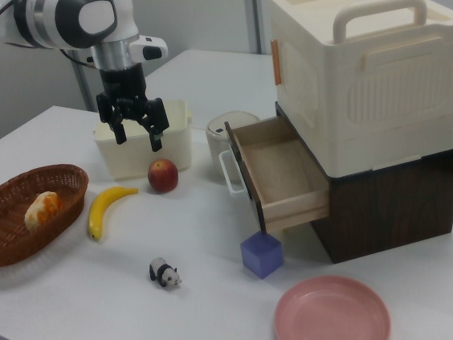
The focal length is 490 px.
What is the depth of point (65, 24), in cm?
70.6
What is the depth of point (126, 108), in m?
0.886
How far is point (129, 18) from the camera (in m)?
0.817
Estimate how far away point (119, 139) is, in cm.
96.1
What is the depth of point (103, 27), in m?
0.747
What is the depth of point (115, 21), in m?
0.772
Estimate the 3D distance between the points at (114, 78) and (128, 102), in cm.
6.0
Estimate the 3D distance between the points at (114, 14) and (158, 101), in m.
0.172
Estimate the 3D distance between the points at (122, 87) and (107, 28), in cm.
12.3
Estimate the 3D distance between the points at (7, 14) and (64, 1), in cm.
11.0
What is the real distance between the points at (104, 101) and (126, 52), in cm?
14.3
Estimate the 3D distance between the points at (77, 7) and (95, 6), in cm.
3.0
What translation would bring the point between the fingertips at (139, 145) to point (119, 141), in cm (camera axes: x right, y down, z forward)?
-4.2, -1.0, 1.2
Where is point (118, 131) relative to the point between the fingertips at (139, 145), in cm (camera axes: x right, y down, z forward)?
-4.2, -2.9, 0.5
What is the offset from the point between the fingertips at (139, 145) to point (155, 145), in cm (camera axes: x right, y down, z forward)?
3.7, 0.1, -3.5
